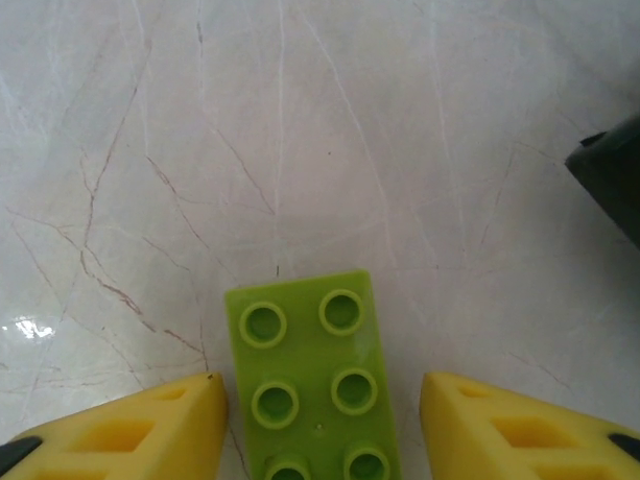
- Is point 90,439 nearer to the camera than point 140,22, or the other way round?
[a] point 140,22
[b] point 90,439
- [b]
- Find the real distance, not the image one, between point 175,305 and point 481,114.
[a] 6 in
[b] 3 in
[c] 2 in
[d] 1 in
- [b]
- Is point 50,398 more than 8 in from where the picture was taken?
[a] Yes
[b] No
- [b]
- Check whether the distance from the camera to point 175,305 is below 5.4 in.
[a] No
[b] Yes
- [b]
- Point 481,114 — depth?
[a] 4 in
[b] 8 in
[c] 17 in
[d] 2 in
- [a]
- what is distance of point 474,140 to the camera
[a] 15 in
[b] 4 in
[c] 8 in
- [b]
- I want to know how far point 50,398 is from point 140,22.
[a] 8 in
[b] 4 in
- [b]
- Along the viewing direction, how far away is point 250,394?
[a] 7 in
[b] 3 in
- [b]
